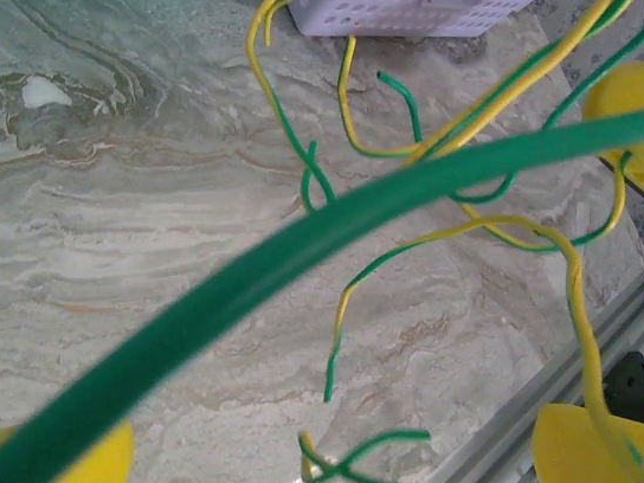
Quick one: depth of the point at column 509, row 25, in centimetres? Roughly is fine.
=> Roughly 54 cm.
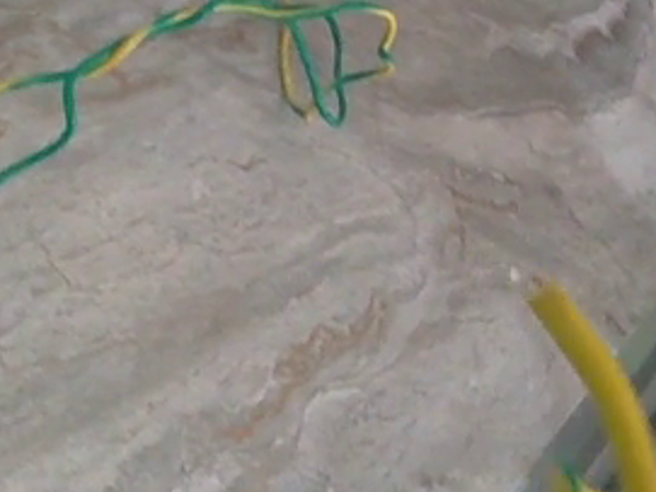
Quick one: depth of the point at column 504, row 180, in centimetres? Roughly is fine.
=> Roughly 39 cm.
